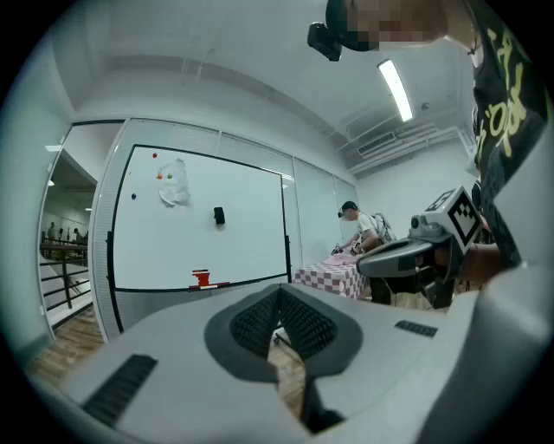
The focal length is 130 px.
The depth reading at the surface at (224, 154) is 116 centimetres.
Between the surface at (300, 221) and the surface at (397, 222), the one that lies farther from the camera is the surface at (397, 222).
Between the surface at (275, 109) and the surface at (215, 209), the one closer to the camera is the surface at (215, 209).
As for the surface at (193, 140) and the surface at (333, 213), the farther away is the surface at (333, 213).
